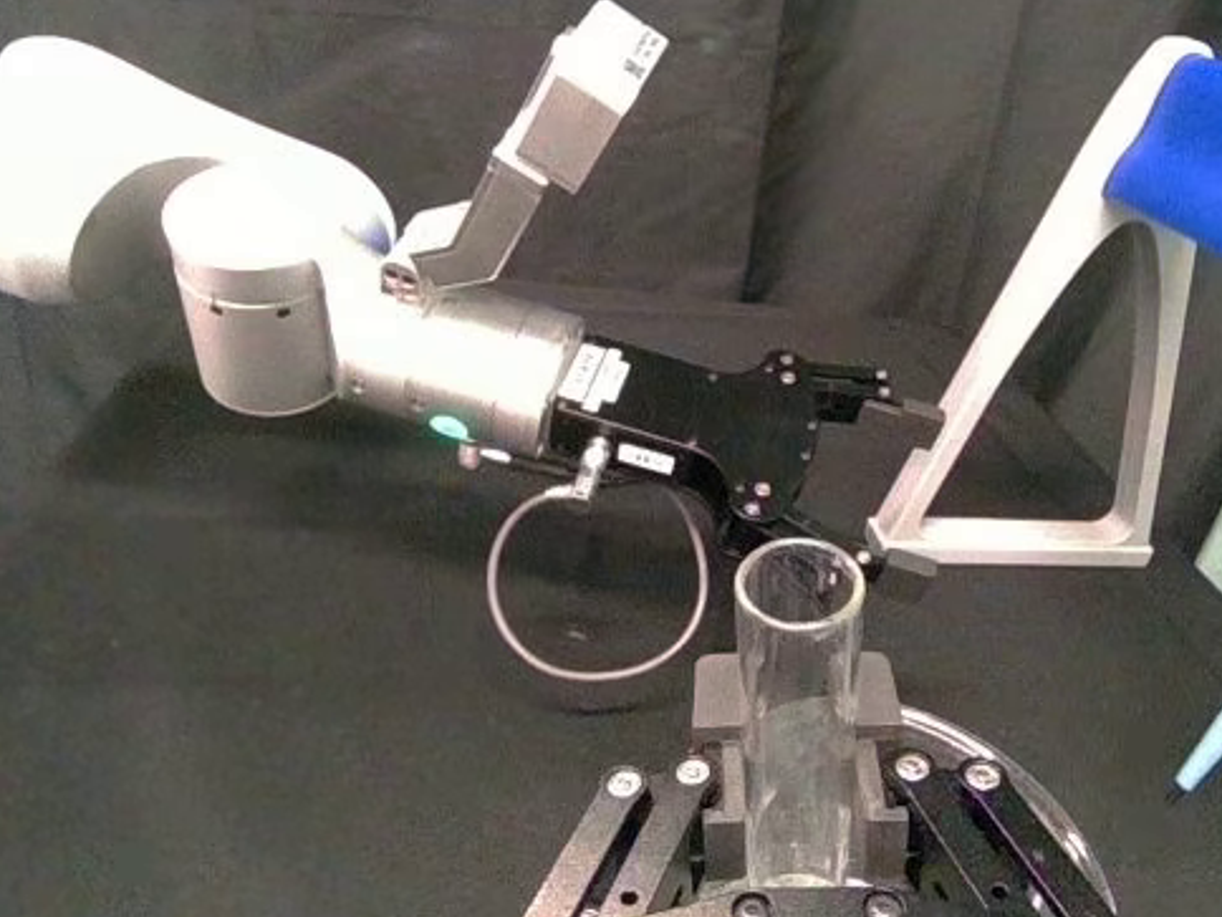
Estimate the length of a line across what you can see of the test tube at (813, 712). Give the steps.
True size ≈ 1.8 cm
Edges: (746, 712), (854, 712)
Apparent size = 854 − 746 = 108 px
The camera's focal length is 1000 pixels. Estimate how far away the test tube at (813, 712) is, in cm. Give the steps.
Distance = focal length × true size / apparent size = 1000 × 1.8 / 108 = 16.7 cm
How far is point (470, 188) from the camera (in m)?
0.782
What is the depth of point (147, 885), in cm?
29.6
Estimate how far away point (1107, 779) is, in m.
0.412
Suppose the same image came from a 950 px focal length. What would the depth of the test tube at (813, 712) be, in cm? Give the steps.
Distance = focal length × true size / apparent size = 950 × 1.8 / 108 = 15.8 cm
